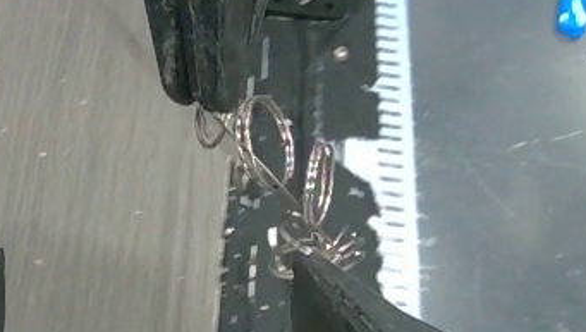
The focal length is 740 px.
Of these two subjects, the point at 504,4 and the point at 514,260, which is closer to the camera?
the point at 514,260

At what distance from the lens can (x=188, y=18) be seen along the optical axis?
0.457 ft

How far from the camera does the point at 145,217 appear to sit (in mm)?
483

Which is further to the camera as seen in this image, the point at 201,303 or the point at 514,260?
the point at 514,260

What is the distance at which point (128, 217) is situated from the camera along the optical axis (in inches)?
18.92

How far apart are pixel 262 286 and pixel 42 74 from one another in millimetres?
218

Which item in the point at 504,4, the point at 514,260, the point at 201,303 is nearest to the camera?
the point at 201,303

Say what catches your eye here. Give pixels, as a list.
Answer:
- keyring [270, 160]

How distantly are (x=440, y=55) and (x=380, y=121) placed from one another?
81 mm

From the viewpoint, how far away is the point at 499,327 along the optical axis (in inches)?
19.71

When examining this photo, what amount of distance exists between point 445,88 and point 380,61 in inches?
2.03

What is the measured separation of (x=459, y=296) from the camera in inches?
19.87

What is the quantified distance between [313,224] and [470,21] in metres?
0.224

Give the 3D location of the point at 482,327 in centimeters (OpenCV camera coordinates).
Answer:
(11.6, 10.3, 49.8)

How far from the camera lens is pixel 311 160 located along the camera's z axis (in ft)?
1.731

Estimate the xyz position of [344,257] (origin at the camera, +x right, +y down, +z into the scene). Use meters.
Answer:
(0.031, 0.060, 0.499)

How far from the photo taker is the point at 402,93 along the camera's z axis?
57.0 centimetres

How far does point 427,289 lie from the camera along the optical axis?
0.502m
